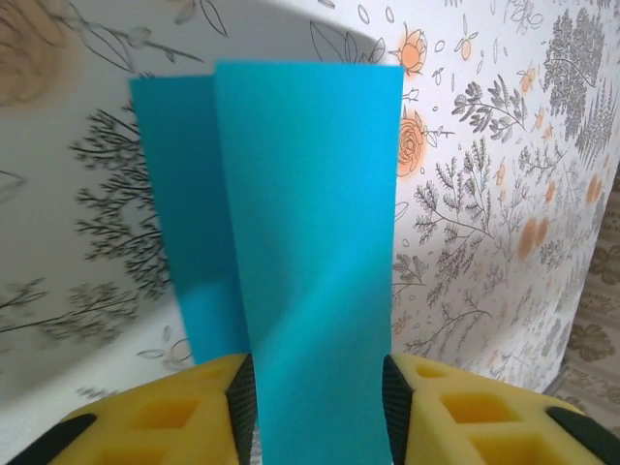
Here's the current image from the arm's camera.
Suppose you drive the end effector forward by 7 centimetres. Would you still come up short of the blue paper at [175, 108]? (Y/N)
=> N
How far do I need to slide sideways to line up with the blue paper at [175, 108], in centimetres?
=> It's 4 centimetres left.
